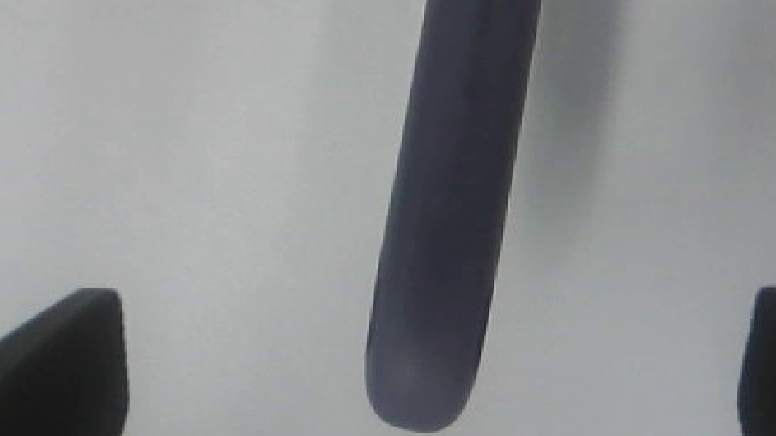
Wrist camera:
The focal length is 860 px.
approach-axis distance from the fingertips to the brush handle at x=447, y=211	74 millimetres.
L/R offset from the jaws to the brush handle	Right by 4 millimetres.
